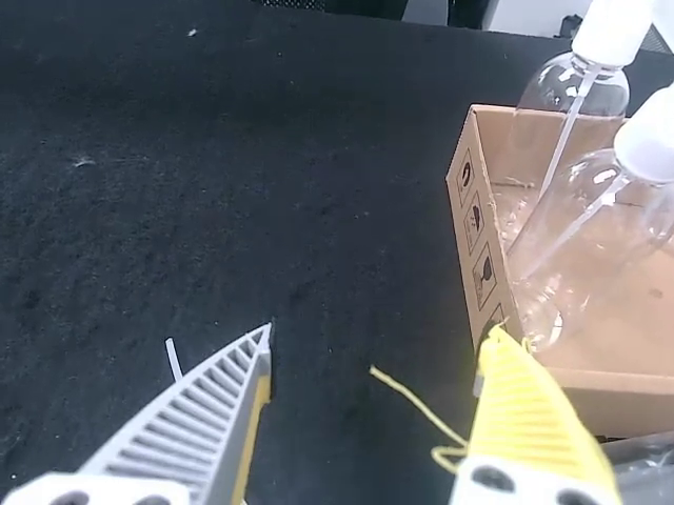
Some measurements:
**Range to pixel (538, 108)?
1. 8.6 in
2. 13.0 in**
1.

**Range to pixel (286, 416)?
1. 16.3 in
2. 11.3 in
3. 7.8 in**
3.

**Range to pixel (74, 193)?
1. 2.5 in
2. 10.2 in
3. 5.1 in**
2.

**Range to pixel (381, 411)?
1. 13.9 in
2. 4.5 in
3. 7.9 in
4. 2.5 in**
3.

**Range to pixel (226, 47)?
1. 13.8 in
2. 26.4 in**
1.

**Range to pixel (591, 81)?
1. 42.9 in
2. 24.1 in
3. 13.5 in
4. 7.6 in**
4.

